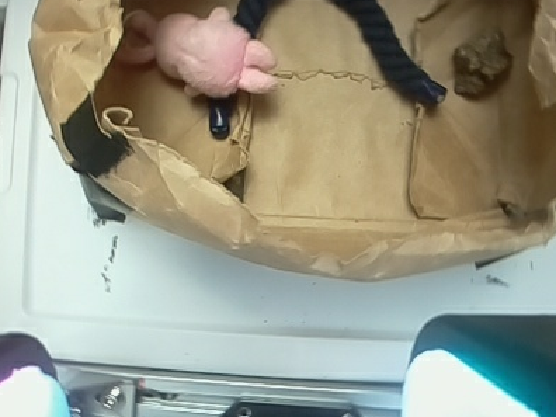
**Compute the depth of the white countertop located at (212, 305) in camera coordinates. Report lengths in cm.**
28.9

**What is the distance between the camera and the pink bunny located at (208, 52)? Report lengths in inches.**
9.7

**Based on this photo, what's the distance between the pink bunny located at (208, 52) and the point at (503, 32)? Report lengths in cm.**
17.7

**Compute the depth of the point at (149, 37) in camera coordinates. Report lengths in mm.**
283

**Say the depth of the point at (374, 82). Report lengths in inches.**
11.8

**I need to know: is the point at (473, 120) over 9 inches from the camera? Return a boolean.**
true

